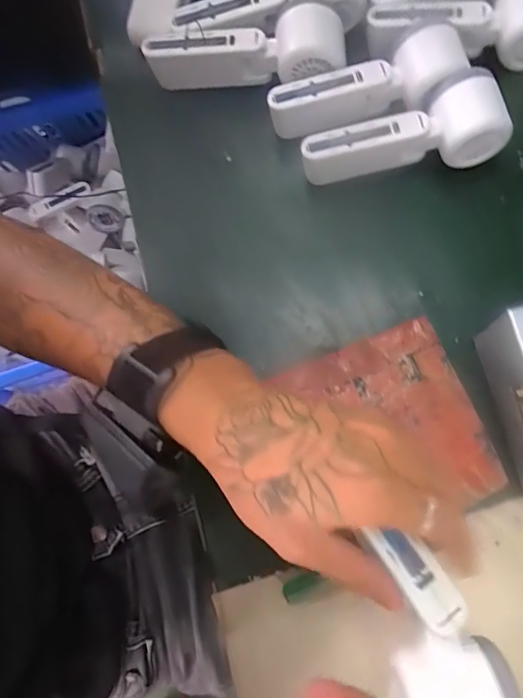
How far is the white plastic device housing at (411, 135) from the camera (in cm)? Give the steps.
Edge pixels: (309, 182), (504, 101)
True size ≈ 16.9 cm
Apparent size = √((504 - 309)² + (182 - 101)²) = 211 px
Focal length ≈ 470 px
Depth = focal length · true size / apparent size = 470 · 16.9 / 211 = 37.6 cm
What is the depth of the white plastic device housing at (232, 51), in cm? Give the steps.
Edge pixels: (153, 75), (343, 29)
True size ≈ 16.7 cm
Apparent size = √((343 - 153)² + (75 - 29)²) = 195 px
Depth = focal length · true size / apparent size = 470 · 16.7 / 195 = 40.3 cm
